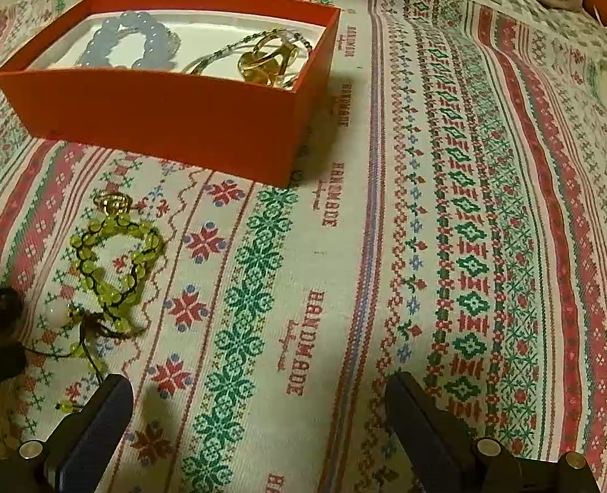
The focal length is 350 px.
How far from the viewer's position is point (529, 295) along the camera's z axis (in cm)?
14.3

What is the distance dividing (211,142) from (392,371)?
0.122 m

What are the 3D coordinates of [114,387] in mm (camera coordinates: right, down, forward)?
(-57, 42, 87)

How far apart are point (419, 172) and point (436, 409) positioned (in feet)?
0.392

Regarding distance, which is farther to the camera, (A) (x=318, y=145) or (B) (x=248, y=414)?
(A) (x=318, y=145)

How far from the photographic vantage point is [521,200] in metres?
0.170

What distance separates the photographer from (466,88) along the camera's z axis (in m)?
0.212

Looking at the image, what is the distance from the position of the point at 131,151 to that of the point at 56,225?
0.055 metres

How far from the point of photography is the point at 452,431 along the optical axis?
74mm

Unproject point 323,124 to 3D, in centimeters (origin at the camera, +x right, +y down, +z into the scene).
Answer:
(1.2, -6.7, 18.2)

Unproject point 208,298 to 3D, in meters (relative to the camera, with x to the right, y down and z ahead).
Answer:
(-0.038, 0.020, 0.132)

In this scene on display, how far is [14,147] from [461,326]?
27.5cm

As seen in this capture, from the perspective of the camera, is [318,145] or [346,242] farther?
[318,145]

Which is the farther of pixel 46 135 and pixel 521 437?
pixel 46 135

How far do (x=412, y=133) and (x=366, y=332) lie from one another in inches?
4.57

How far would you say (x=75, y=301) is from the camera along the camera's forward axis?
12.5 cm

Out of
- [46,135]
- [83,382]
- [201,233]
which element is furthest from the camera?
[46,135]

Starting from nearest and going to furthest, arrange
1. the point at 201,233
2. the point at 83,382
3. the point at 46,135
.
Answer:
the point at 83,382 → the point at 201,233 → the point at 46,135

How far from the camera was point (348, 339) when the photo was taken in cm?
12.7

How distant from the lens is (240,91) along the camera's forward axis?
0.118m

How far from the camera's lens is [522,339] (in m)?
0.132

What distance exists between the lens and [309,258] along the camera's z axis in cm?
14.2

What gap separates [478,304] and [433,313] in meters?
0.023
